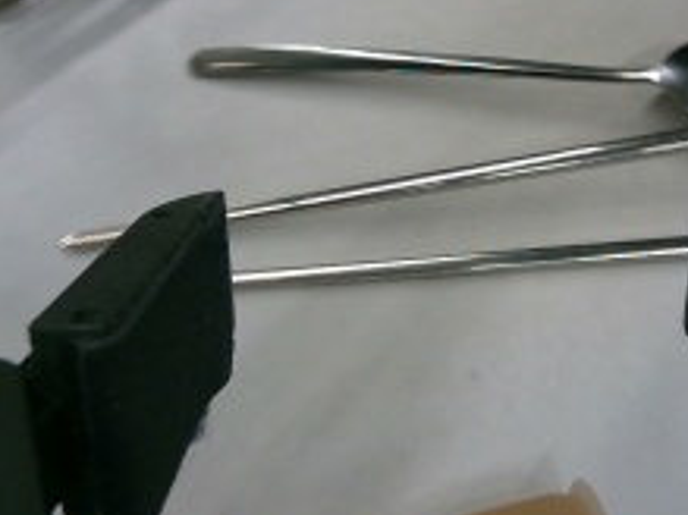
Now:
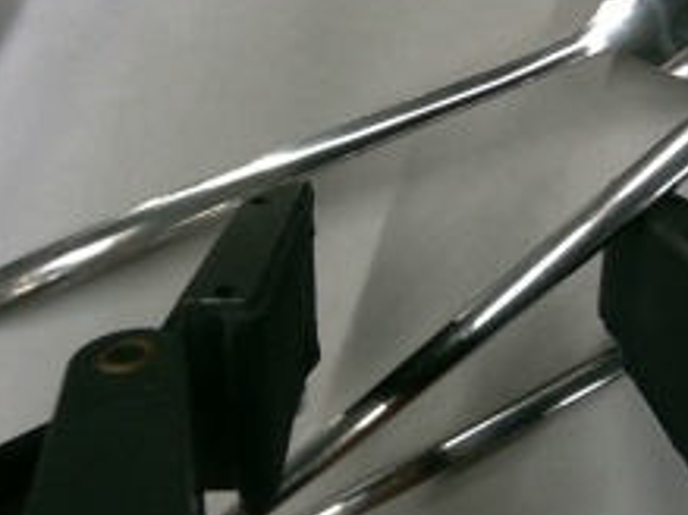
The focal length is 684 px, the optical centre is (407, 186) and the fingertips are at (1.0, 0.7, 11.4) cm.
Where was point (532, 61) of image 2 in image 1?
[614, 72]
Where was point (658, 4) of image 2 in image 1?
out of view
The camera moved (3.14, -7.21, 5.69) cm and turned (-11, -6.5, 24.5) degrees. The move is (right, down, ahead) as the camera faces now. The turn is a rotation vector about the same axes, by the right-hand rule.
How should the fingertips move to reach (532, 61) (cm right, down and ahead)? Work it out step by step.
Same point in image 1: (614, 72)
Lens distortion: small
Without the rotation = (614, 72) rotated by (11, 6.5, -24.5) degrees = (613, -176)
Shift in y = -176 - 61 = -237 px
Pixels from centre = -176 - 186 = -362 px
Depth = (focal length * move down - pixels from centre * move ahead) / shift = (684 * (-7.21) - (-362) * 5.69) / (-237) = (-4931.64 - (-2059.78)) / (-237) = -2871.86 / (-237) = 12.1 cm
Right of the camera = (x - centre x) * depth / focal length = (532 - 407) * 12.1 / 684 = 2.2 cm
Down from the camera = (y - centre y) * depth / focal length = (61 - 186) * 12.1 / 684 = -2.2 cm
Offset = (right, down, depth) - fingertips = (2.2, -2.2, 12.1) - (1.0, 0.7, 11.4) = (1.2, -2.9, 0.7) cm
Is that point where the fingertips would close? no
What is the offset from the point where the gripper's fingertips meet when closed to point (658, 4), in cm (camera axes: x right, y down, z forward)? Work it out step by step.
Same point in image 1: out of view, so can't triangulate
Depth by eye: about 11.8 cm
Right of the camera = (x - centre x) * depth / focal length = (658 - 407) * 11.8 / 684 = 4.3 cm
Down from the camera = (y - centre y) * depth / focal length = (4 - 186) * 11.8 / 684 = -3.1 cm
Offset = (right, down, depth) - fingertips = (4.3, -3.1, 11.8) - (1.0, 0.7, 11.4) = (3.3, -3.8, 0.4) cm
Is that point where the fingertips would close? no
